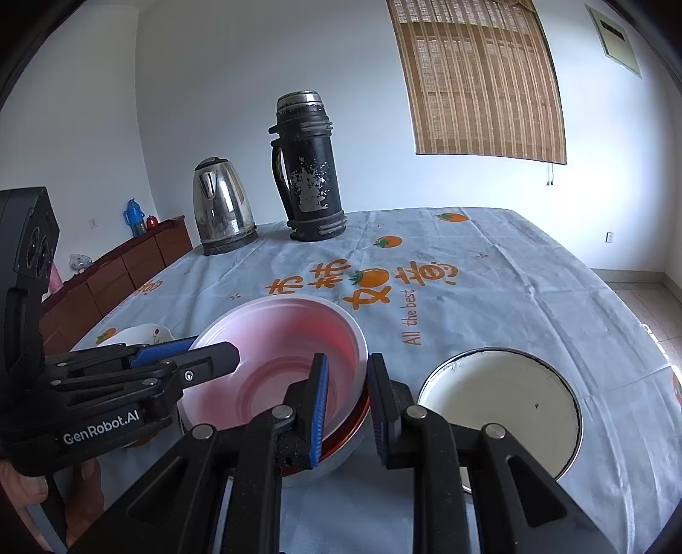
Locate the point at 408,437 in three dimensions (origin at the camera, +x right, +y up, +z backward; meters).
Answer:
(0.020, -0.045, -0.071)

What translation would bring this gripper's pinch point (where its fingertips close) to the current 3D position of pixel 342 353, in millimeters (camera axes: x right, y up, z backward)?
(-1, 0, -28)

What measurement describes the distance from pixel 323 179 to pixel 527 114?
69.22 inches

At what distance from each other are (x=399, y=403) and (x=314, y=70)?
6.527ft

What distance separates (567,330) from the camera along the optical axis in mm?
208

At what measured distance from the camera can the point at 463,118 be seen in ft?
4.322

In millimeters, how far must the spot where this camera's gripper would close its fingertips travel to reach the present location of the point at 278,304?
74

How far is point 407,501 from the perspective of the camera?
11.9 cm

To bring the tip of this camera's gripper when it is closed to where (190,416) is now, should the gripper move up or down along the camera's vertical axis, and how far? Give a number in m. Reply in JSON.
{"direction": "down", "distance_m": 0.030}

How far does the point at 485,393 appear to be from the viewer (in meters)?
0.158

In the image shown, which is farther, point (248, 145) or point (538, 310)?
point (248, 145)

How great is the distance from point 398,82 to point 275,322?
71.27 inches

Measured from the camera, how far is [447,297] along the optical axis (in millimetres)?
301

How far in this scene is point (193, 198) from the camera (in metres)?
0.568

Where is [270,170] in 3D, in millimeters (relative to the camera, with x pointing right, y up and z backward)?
(-546, 924, -1765)

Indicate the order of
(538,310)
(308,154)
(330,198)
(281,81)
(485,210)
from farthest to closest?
1. (281,81)
2. (485,210)
3. (330,198)
4. (308,154)
5. (538,310)

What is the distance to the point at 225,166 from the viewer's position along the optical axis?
55.4cm

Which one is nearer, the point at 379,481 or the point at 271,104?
the point at 379,481

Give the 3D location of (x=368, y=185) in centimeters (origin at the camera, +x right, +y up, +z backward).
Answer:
(16.9, 74.7, -169.6)

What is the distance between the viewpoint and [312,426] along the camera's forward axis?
0.243ft

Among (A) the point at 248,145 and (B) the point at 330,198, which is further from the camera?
(A) the point at 248,145

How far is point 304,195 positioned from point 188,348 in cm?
43.3

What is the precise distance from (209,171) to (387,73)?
1.476m

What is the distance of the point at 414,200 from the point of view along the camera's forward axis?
1684 millimetres

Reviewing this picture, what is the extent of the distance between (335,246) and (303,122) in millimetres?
263

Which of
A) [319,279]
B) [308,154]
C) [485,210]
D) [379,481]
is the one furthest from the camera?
[485,210]

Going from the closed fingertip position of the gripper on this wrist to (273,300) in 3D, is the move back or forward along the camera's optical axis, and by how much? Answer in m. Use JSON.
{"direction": "forward", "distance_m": 0.049}
